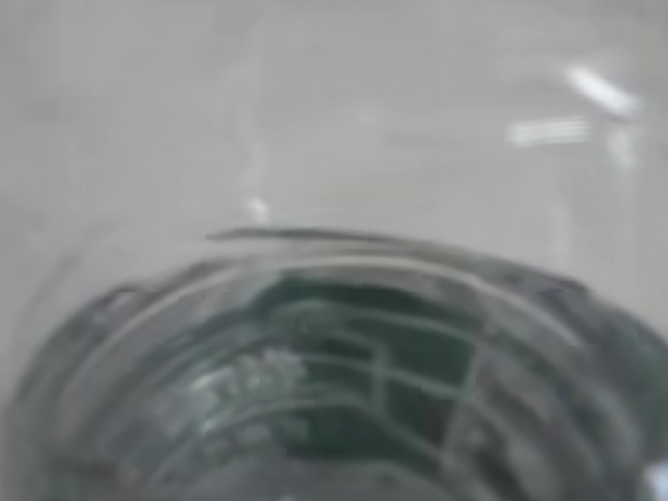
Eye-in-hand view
From the lens, the point at [505, 230] is about 27.2 cm away.
From the lens, the point at [544, 132] is about 33.4 cm away.
From the lens, the point at [387, 137] is about 32.5 cm away.
From the lens, the point at [564, 176] is about 30.4 cm away.
From the lens, the point at [206, 123] is about 32.3 cm away.
From the lens, the point at [501, 220] is about 27.8 cm away.
